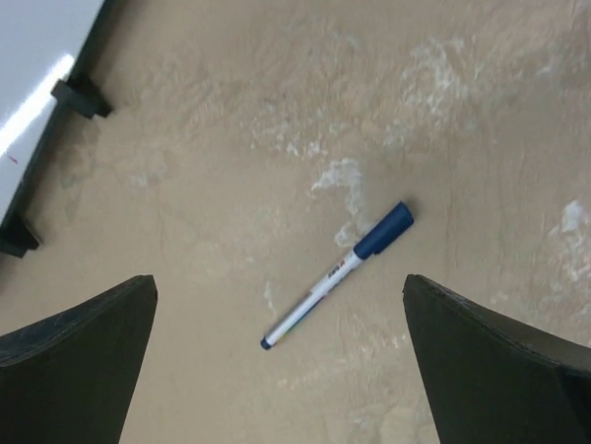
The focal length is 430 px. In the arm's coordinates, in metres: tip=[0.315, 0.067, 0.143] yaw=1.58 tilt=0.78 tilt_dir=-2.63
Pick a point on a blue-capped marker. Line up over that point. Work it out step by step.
Blue-capped marker: pixel (398, 221)
Where the gripper would land: (365, 229)
Gap right in the image: about 0.020 m
Gap up in the image: about 0.007 m
Image right, in the arm's axes = (cos(yaw), sin(yaw)) = (cos(1.58), sin(1.58)) = (-0.009, 1.000)
Image up, in the arm's axes = (-sin(yaw), cos(yaw)) = (-1.000, -0.009)
Move = gap right * image right + gap up * image up = 0.020 * (-0.009, 1.000) + 0.007 * (-1.000, -0.009) = (-0.007, 0.020) m
Target = tip + move = (0.315, 0.067) + (-0.007, 0.020) = (0.308, 0.087) m
Distance to move = sqrt((-0.007)^2 + 0.020^2) = 0.021 m
Lined up before the move (within 0.02 m)? 0.021 >= 0.02, so no
